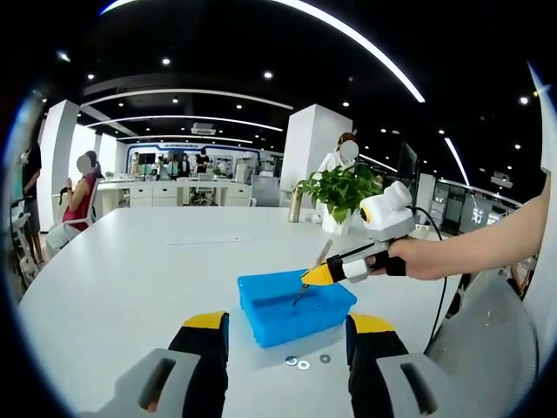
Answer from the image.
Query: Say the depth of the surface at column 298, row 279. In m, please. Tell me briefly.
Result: The surface at column 298, row 279 sits about 0.34 metres away.
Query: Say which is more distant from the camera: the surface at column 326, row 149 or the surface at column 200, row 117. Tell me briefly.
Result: I think the surface at column 200, row 117.
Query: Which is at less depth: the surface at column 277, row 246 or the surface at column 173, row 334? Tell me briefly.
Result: It looks like the surface at column 173, row 334 is nearer.
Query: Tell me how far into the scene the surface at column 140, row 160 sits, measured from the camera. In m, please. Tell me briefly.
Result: It's about 3.34 metres away.
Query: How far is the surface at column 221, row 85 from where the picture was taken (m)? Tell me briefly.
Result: Maybe 2.47 metres.
